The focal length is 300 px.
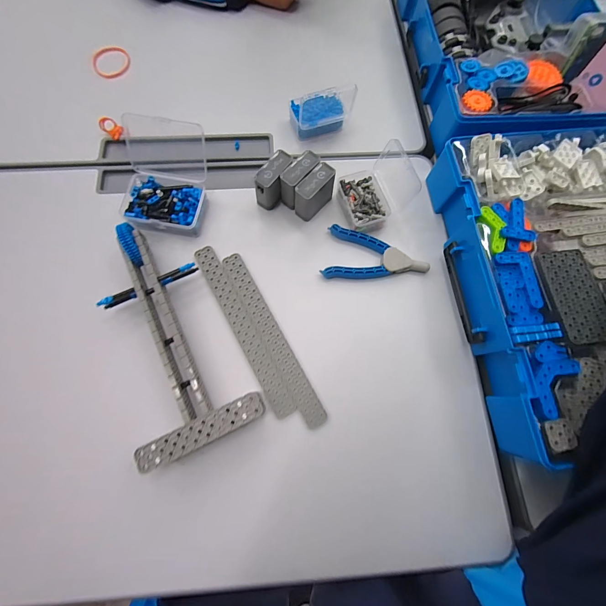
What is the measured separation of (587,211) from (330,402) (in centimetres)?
37.0

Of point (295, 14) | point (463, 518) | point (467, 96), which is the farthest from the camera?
point (295, 14)

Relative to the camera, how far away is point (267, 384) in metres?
0.335

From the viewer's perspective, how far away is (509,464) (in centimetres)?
31.9

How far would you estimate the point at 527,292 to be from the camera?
311 millimetres

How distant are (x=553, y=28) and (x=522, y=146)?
0.247 meters

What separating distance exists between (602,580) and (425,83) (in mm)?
568

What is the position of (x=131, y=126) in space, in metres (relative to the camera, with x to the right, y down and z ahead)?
(-0.196, -0.202, 0.340)

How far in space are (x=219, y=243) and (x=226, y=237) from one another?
0.49 inches

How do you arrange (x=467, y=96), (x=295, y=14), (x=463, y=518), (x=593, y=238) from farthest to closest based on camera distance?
(x=295, y=14) → (x=467, y=96) → (x=593, y=238) → (x=463, y=518)

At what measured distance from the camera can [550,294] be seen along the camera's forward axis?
1.014 ft

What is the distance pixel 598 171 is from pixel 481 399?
0.311 meters

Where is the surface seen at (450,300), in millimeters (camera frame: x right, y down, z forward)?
(183, -4, 370)

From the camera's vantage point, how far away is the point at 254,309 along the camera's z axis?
0.359 metres

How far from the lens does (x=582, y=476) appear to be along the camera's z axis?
0.811 ft

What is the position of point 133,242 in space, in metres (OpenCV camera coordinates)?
(-0.191, -0.068, 0.335)

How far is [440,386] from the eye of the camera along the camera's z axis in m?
0.335

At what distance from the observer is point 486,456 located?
1.060 feet

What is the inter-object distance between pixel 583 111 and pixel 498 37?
0.572 ft

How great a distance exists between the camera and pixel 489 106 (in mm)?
376

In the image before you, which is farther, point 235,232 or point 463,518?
point 235,232

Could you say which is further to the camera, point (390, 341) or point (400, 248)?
point (400, 248)

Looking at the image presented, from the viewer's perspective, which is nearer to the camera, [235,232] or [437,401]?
[437,401]
